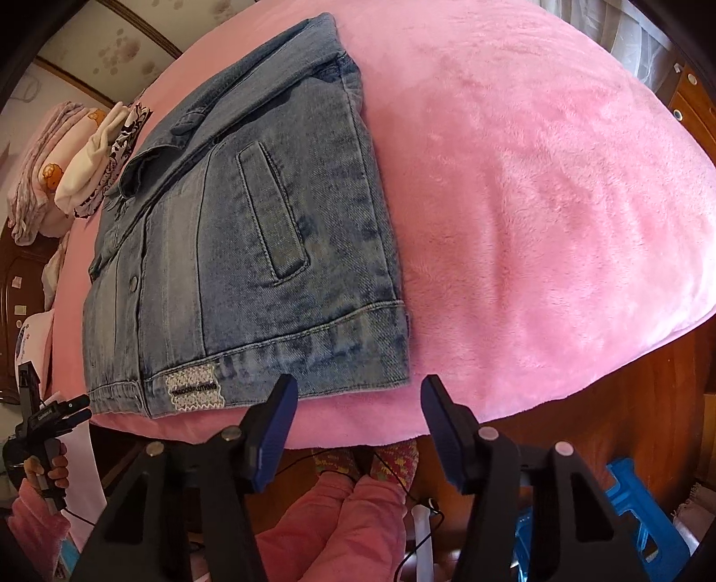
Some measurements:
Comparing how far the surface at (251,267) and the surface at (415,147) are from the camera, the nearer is the surface at (415,147).
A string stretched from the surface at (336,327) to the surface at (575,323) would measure 119 mm.
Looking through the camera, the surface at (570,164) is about 102 mm away.
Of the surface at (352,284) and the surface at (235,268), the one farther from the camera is the surface at (235,268).
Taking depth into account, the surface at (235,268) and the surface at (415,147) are 132 mm apart.
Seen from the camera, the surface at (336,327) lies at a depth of 131 mm.
